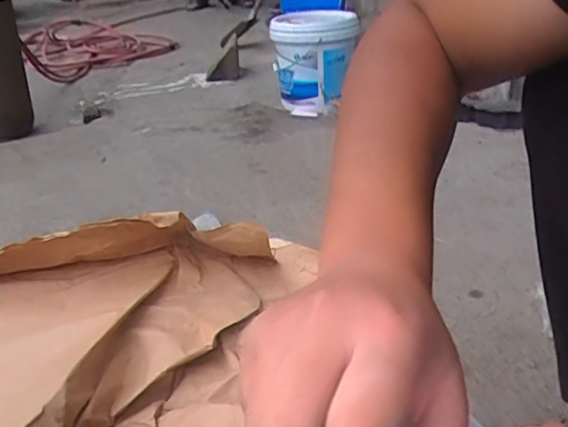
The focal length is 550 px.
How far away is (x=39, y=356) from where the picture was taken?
0.669 meters

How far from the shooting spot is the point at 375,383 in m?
0.188

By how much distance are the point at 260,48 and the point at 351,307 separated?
71.72 inches

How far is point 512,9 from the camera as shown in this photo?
33.1cm

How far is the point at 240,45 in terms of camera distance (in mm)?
1884

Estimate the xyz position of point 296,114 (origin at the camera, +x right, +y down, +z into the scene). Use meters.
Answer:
(0.035, -0.282, 1.574)

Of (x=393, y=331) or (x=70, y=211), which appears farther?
(x=70, y=211)

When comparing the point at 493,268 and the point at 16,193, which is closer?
the point at 493,268

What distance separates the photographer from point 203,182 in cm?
128.0

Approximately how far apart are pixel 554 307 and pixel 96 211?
943mm

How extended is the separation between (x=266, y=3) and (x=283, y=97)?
428 millimetres

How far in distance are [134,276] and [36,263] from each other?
0.155 metres

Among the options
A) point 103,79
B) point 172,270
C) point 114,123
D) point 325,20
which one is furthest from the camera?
point 103,79

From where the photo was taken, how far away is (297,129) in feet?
4.812

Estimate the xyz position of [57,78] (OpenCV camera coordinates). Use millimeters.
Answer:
(-953, -568, 2313)

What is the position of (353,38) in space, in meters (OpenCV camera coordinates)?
(0.180, -0.452, 1.428)

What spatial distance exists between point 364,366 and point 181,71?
196.5 cm

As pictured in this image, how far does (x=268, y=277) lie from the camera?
2.729 ft

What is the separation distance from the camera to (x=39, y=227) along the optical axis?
1.101 m

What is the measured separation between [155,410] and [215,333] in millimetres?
113

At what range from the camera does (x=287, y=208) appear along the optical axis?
1.144 metres

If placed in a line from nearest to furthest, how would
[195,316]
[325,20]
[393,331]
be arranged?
[393,331]
[195,316]
[325,20]
